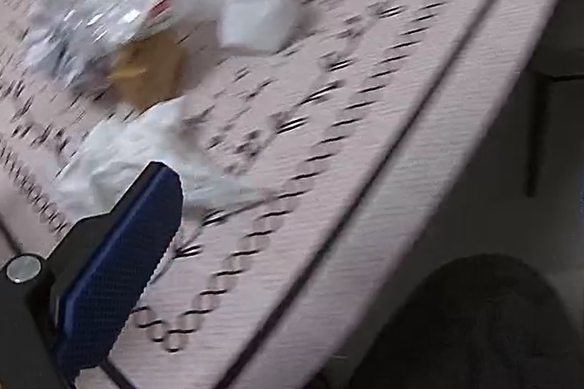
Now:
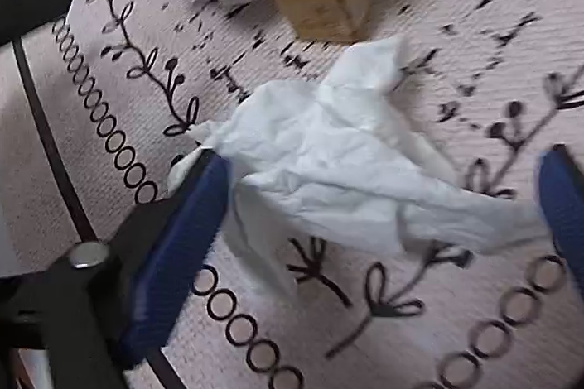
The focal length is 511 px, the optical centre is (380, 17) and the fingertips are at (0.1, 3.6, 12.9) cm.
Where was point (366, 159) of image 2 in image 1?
[149, 155]
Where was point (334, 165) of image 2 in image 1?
[134, 160]
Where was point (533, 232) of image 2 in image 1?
[258, 199]
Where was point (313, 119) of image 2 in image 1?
[125, 138]
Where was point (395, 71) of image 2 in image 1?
[179, 118]
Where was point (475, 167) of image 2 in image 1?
[229, 169]
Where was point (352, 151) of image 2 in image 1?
[143, 151]
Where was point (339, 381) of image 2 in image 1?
[156, 298]
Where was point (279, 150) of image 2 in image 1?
[108, 154]
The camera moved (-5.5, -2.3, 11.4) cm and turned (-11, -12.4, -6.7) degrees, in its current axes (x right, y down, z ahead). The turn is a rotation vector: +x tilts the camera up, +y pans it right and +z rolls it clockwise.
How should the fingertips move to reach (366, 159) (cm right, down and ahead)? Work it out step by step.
In image 1: (149, 155)
Lens distortion: too large to triangulate
Depth ≈ 11.4 cm
Right of the camera = (x − centre x) × depth ÷ focal length = (366 − 380) × 11.4 ÷ 511 = -0.3 cm
Down from the camera = (y − centre y) × depth ÷ focal length = (159 − 17) × 11.4 ÷ 511 = 3.2 cm
Offset = (right, down, depth) − fingertips = (-0.3, 3.2, 11.4) − (0.1, 3.6, 12.9) = (-0.4, -0.4, -1.5) cm
Would the fingertips close on that exact spot? yes
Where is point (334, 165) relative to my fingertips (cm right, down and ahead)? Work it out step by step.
In image 1: (134, 160)
Lens distortion: too large to triangulate
Depth ≈ 11.3 cm
Right of the camera ≈ -1.1 cm
Down from the camera ≈ 3.4 cm
Offset = (right, down, depth) − fingertips = (-1.1, 3.4, 11.3) − (0.1, 3.6, 12.9) = (-1.2, -0.2, -1.6) cm
Would the fingertips close on that exact spot? yes
